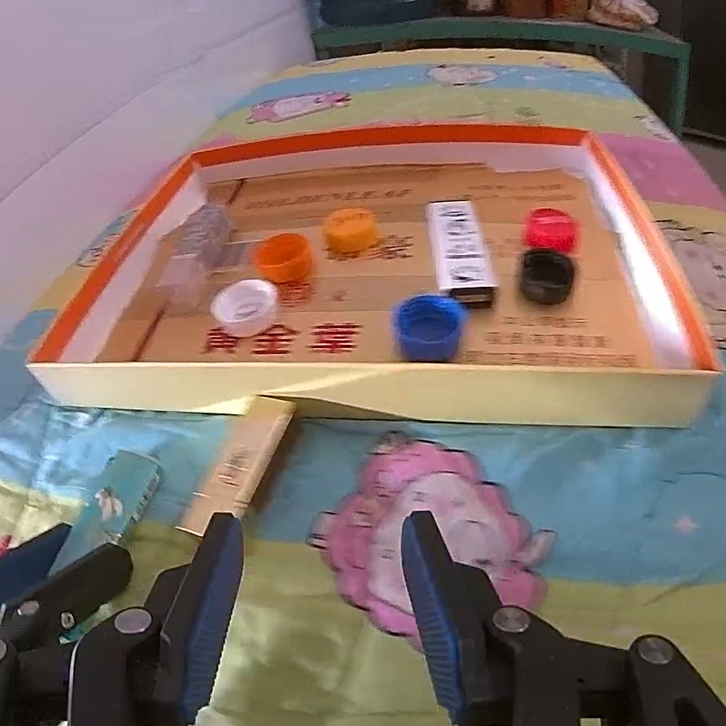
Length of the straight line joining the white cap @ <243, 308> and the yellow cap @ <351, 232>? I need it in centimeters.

7.3 cm

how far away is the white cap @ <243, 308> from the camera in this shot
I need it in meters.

0.238 m

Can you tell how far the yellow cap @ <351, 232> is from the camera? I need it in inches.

10.1 in

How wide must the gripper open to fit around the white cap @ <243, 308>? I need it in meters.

0.032 m

